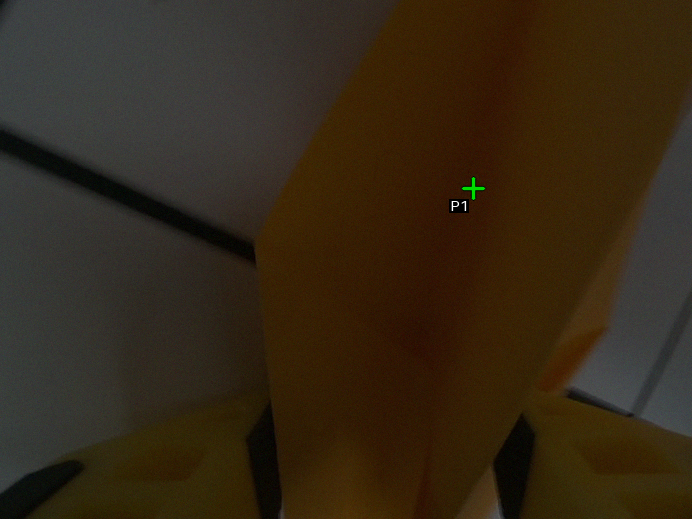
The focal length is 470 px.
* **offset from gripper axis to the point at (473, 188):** Right: 0.7in, up: 1.6in.
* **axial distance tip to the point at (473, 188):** 0.8in.
